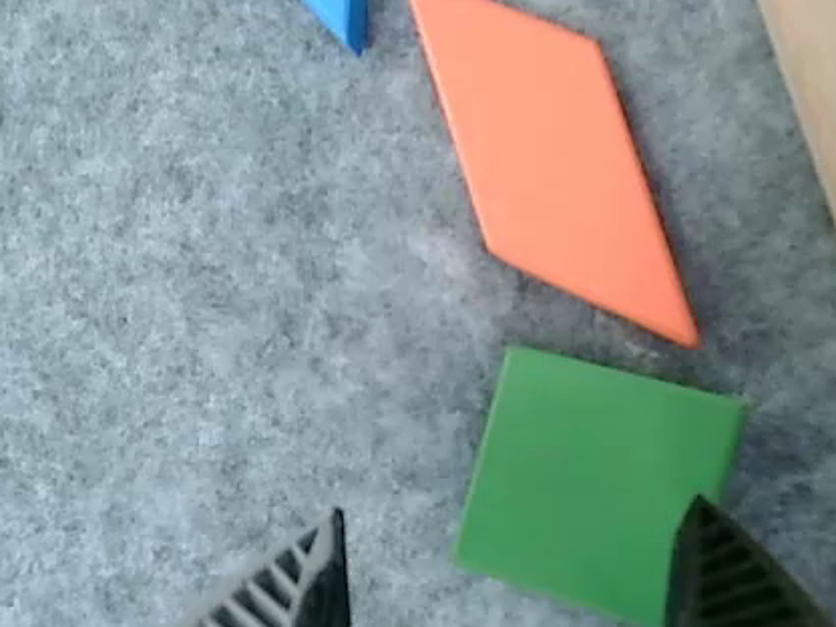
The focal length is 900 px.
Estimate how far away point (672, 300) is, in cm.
13.2
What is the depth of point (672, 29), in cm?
14.1
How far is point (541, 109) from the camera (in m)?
0.138
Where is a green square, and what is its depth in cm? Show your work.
Position in the image: (593, 463)
Edge pixels: (564, 600), (628, 374)
Apparent span = sqrt((628 - 564)^2 + (600 - 374)^2) = 235 px
Real span ≈ 3.5 cm
Distance = focal length * real span / apparent span = 900 * 3.5 / 235 = 13.4 cm
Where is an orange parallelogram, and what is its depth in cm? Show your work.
Position in the image: (553, 173)
Edge pixels: (468, 185), (628, 131)
Apparent span = sqrt((628 - 468)^2 + (185 - 131)^2) = 169 px
Real span ≈ 2.5 cm
Distance = focal length * real span / apparent span = 900 * 2.5 / 169 = 13.3 cm
